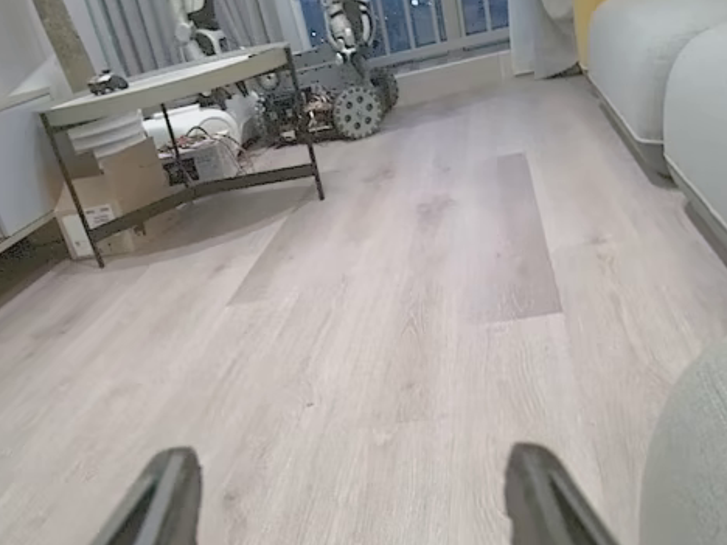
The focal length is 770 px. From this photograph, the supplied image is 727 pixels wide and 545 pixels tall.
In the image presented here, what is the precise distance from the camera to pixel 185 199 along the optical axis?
246.1cm

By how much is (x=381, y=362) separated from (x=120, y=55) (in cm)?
264.9

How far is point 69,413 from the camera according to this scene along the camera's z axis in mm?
1401

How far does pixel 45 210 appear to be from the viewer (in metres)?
2.289

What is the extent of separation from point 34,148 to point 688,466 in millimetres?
2203

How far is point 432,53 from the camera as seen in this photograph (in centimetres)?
373.7

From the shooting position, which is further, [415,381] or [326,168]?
[326,168]

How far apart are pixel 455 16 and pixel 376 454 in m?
3.004

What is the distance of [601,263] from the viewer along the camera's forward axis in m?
1.463

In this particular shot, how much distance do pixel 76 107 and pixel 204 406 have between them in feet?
3.850

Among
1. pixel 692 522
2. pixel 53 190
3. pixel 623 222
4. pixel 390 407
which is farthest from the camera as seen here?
pixel 53 190

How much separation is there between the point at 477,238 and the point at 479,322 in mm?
432

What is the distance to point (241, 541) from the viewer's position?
938mm

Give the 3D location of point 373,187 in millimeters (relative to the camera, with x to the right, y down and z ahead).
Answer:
(30, -247, 2358)

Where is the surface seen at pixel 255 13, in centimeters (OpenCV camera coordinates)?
(-48.0, -113.9, 355.9)

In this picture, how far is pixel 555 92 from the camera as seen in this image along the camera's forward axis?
2.991 meters

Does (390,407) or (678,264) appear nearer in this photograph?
(390,407)

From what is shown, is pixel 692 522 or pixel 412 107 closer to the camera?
pixel 692 522

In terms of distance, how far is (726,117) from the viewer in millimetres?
1202

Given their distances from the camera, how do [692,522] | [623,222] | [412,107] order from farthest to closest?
[412,107]
[623,222]
[692,522]

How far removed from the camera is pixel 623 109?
1908 mm

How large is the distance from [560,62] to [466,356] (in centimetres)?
235.7

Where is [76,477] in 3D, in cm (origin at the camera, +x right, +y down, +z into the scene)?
(-44.6, 32.1, 117.4)
